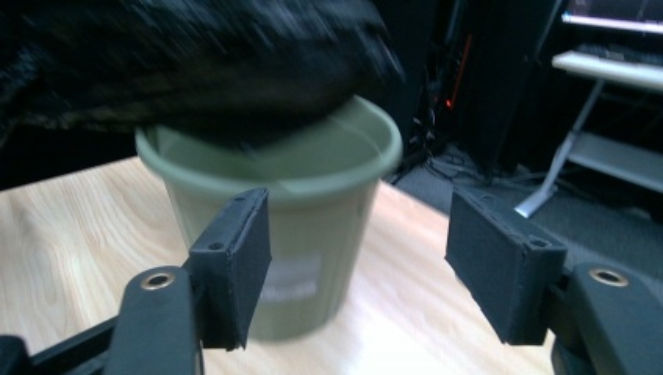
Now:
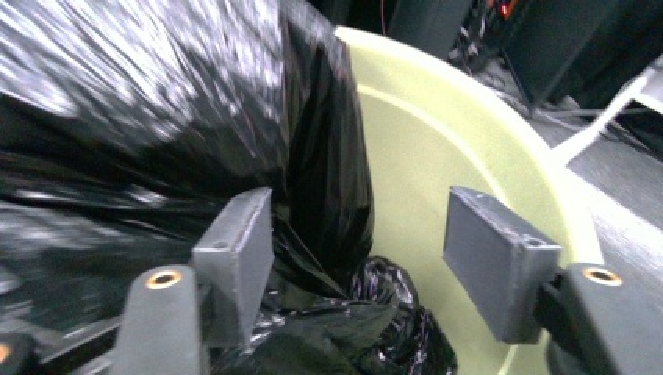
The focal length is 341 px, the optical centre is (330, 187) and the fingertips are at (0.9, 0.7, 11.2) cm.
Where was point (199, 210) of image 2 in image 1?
[219, 126]
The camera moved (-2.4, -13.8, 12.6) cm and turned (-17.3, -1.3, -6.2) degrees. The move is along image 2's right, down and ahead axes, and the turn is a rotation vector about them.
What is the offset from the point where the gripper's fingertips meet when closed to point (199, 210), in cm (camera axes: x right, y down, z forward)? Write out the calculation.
Match in image 1: (219, 126)
Lens distortion: small
Corrected for the turn = (219, 126) rotated by (17.3, 1.3, 6.2) degrees = (229, -2)
Shift in y = -2 - 210 = -212 px
Pixels from centre = -2 - 187 = -189 px
Depth = (focal length · move down - pixels from centre · move ahead) / shift = (341 · (-13.8) - (-189) · 12.6) / (-212) = (-4705.8 - (-2381.4)) / (-212) = -2324.4 / (-212) = 11.0 cm
Right of the camera = (x - centre x) · depth / focal length = (199 - 330) · 11.0 / 341 = -4.2 cm
Down from the camera = (y - centre y) · depth / focal length = (210 - 187) · 11.0 / 341 = 0.7 cm
Offset = (right, down, depth) - fingertips = (-4.2, 0.7, 11.0) - (0.9, 0.7, 11.2) = (-5.1, 0.0, -0.2) cm
Between the fingers? no
